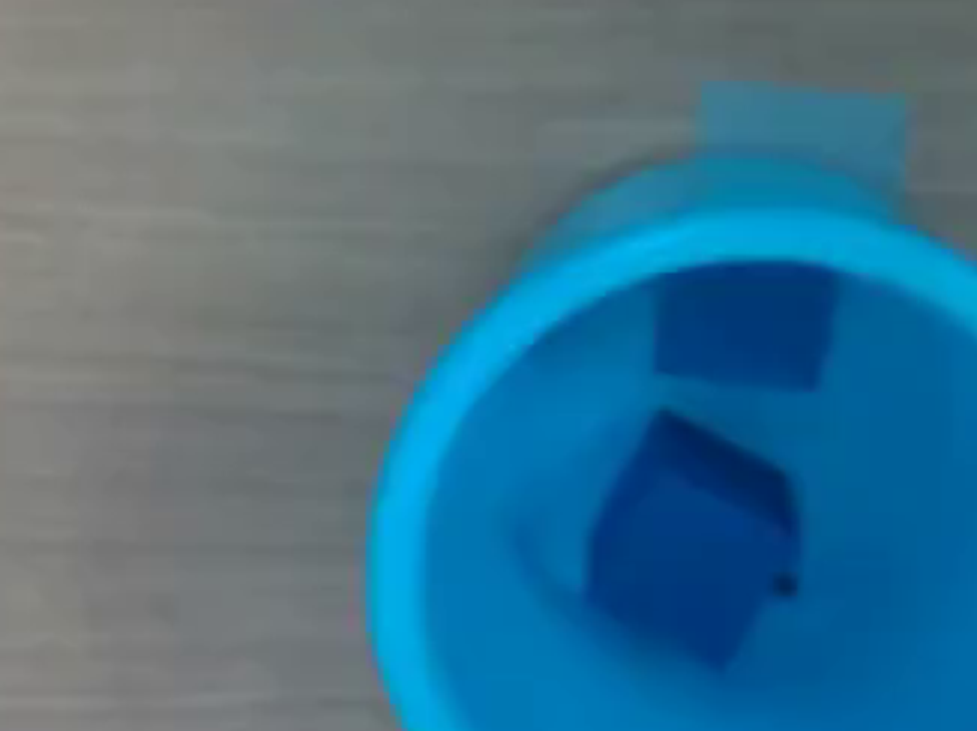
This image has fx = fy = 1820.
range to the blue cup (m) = 0.274
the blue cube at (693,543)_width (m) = 0.031
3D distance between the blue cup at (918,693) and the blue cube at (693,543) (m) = 0.040
